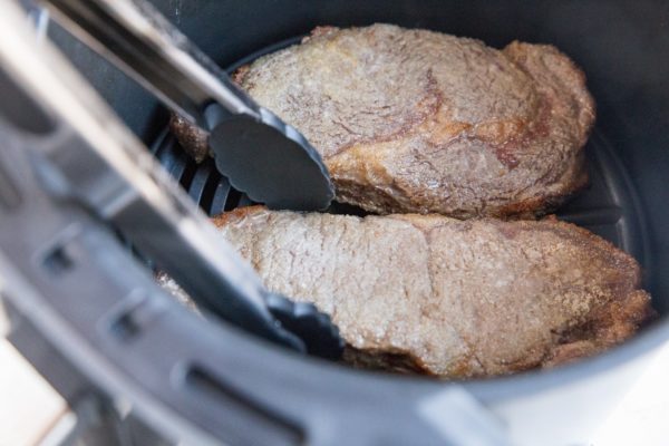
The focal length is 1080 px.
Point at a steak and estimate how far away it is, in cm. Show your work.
Position in the image: (448, 287)
Edge pixels: (228, 240), (649, 313)
Span in pixels = sqrt((649 - 228)**2 + (313 - 240)**2) = 427 px
Physical span ~ 17.0 cm
Distance = focal length * physical span / span in pixels = 1080 * 17.0 / 427 = 43.0 cm
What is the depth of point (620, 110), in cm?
50.1
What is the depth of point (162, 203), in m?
0.317
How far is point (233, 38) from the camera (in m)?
0.522
